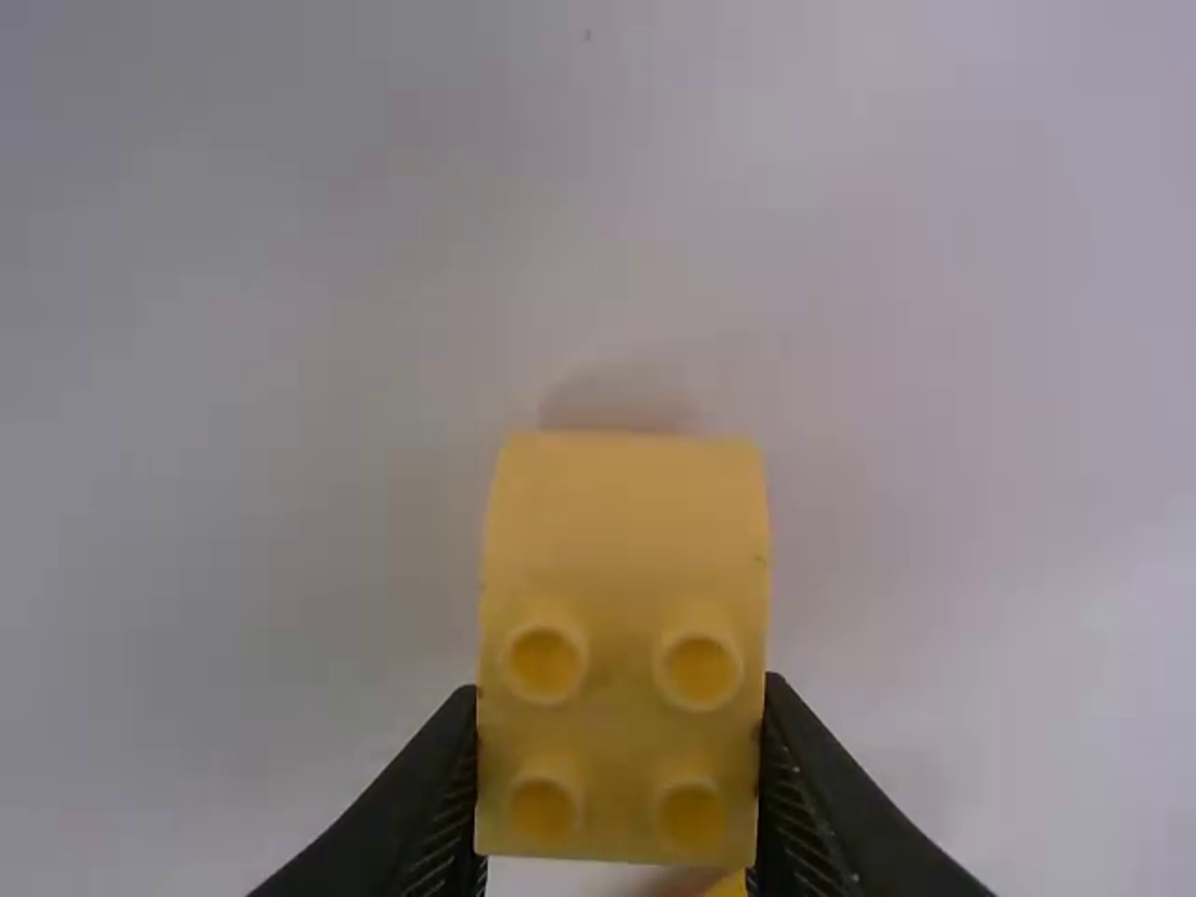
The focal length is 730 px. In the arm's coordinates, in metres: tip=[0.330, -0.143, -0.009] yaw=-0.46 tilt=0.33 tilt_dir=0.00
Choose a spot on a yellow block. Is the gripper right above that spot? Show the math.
Yellow block: pixel (625, 542)
Where the gripper would land: (617, 720)
Offset right in the picture ~ -0.002 m
Offset up in the picture ~ 0.028 m
Picture right, in the arm's axes = (cos(yaw), sin(yaw)) = (cos(-0.46), sin(-0.46)) = (0.896, -0.444)
Picture up, in the arm's axes = (-sin(yaw), cos(yaw)) = (0.444, 0.896)
Move = offset right * picture right + offset up * picture up = -0.002 * (0.896, -0.444) + 0.028 * (0.444, 0.896) = (0.011, 0.026) m
Goal = tip + move = (0.330, -0.143) + (0.011, 0.026) = (0.341, -0.117) m
Length of the move = sqrt(0.011**2 + 0.026**2) = 0.028 m
Lined up (within 0.02 m)? 0.028 >= 0.02, so no
